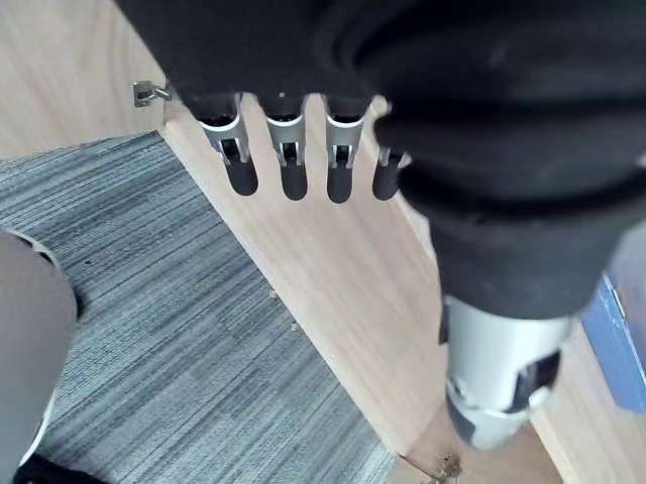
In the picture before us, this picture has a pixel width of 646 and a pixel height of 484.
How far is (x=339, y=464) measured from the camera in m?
0.659

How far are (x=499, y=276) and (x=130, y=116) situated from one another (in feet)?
1.761

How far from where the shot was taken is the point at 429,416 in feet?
2.311

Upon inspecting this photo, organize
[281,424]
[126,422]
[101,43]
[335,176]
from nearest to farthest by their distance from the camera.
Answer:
[335,176], [101,43], [126,422], [281,424]

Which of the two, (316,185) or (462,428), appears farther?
(316,185)

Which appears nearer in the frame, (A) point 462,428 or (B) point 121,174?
(A) point 462,428

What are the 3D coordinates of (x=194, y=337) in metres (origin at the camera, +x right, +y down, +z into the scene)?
(-0.244, 0.154, 0.545)

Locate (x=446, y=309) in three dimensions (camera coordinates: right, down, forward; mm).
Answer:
(23, 12, 61)

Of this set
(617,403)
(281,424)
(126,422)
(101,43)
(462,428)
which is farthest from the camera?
(281,424)

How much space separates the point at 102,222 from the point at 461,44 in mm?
600

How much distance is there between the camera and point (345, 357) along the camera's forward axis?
61.8 cm

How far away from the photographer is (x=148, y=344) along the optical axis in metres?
0.510

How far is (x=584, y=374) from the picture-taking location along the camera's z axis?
12.83 inches

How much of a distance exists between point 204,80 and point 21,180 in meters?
0.581

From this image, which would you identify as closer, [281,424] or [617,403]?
[617,403]

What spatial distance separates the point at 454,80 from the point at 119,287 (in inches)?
23.15

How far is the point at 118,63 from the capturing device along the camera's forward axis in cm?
33.1

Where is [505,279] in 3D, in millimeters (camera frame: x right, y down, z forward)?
(27, 4, 47)

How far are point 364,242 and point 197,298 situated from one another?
351 millimetres

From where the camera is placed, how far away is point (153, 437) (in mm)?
498

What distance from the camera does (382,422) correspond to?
672mm

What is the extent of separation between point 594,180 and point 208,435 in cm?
64.9

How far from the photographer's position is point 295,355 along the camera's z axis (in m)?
0.636
